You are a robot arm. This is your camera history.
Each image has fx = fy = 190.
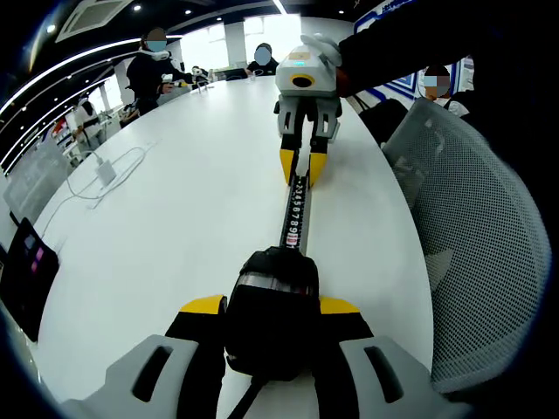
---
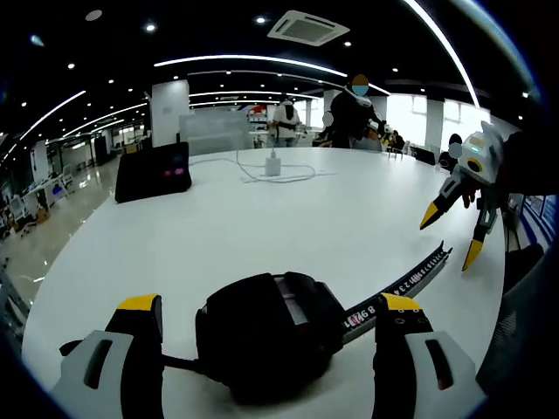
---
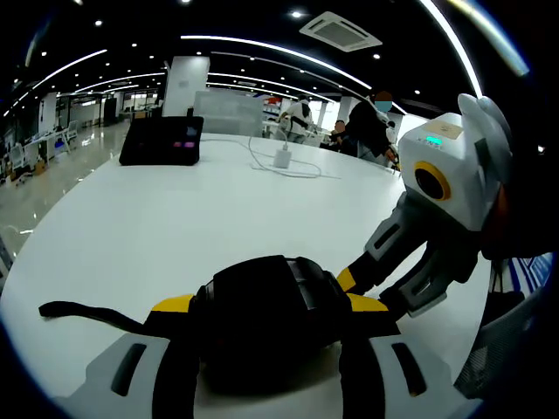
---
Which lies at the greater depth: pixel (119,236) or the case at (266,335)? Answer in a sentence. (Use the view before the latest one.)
I think pixel (119,236).
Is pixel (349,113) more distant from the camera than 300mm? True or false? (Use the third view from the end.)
True
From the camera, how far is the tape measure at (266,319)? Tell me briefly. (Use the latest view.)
65mm or so.
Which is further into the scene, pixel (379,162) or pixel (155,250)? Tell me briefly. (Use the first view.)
Pixel (379,162).
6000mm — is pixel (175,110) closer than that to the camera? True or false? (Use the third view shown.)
True
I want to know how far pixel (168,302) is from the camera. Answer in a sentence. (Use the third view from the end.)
It's roughly 150mm from the lens.
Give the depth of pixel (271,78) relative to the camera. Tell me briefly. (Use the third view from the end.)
About 1344mm.
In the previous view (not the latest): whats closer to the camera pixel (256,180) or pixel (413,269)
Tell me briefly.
Should be pixel (413,269).
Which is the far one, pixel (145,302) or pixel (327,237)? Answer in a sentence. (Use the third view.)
Pixel (327,237) is the more distant one.
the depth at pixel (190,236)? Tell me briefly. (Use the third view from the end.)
Roughly 208mm.
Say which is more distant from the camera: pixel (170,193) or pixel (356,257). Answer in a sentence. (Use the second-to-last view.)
My answer is pixel (170,193).
